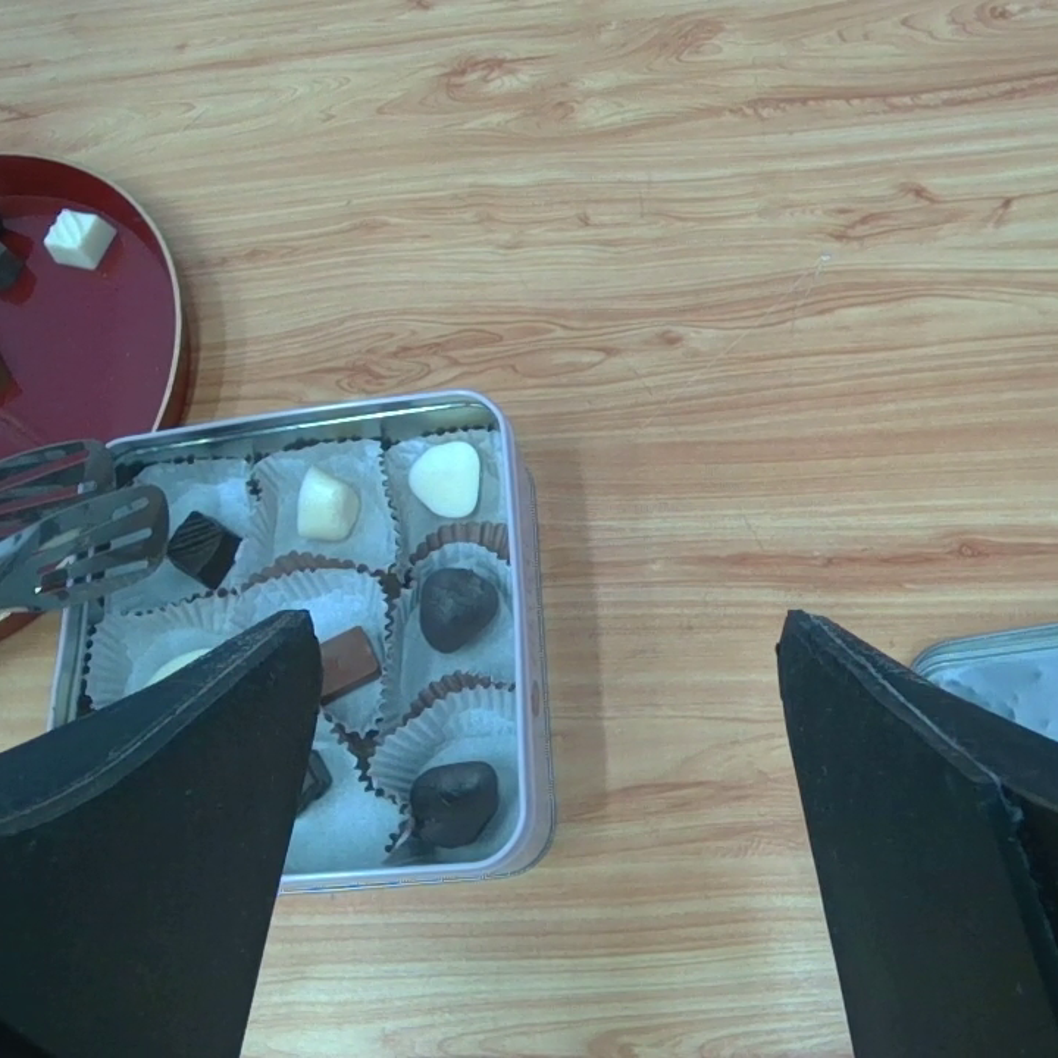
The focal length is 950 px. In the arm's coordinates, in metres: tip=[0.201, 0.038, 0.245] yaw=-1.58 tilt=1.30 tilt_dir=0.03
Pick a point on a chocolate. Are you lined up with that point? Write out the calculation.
Chocolate: at (460, 600)
Where the gripper would land if it went straight down: (636, 815)
Offset right in the image ≈ -0.066 m
Offset up in the image ≈ 0.081 m
Image right, in the arm's axes = (cos(yaw), sin(yaw)) = (cos(-1.58), sin(-1.58)) = (-0.009, -1.000)
Image up, in the arm's axes = (-sin(yaw), cos(yaw)) = (1.000, -0.009)
Move = offset right × image right + offset up × image up = -0.066 × (-0.009, -1.000) + 0.081 × (1.000, -0.009) = (0.082, 0.065) m
Target = tip + move = (0.201, 0.038) + (0.082, 0.065) = (0.283, 0.103) m
Distance to move = √(0.082² + 0.065²) = 0.105 m
Lined up (within 0.02 m)? 0.105 ≥ 0.02, so no
